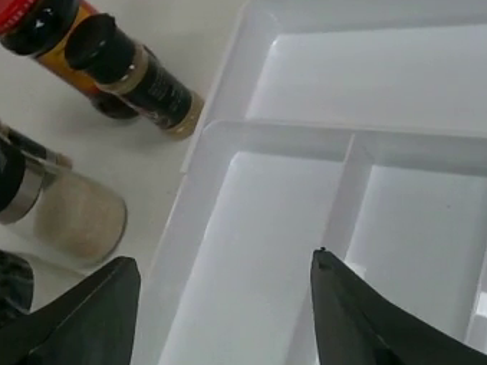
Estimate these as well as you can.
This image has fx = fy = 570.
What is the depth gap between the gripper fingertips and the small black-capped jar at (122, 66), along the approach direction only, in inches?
About 8.4 inches
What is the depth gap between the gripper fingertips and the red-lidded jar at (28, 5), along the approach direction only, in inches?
About 9.6 inches
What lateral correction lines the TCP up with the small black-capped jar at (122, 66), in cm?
Left: 7.0 centimeters
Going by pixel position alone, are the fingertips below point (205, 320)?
No
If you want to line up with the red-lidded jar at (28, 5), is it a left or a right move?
Left
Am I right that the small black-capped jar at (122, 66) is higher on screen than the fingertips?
Yes
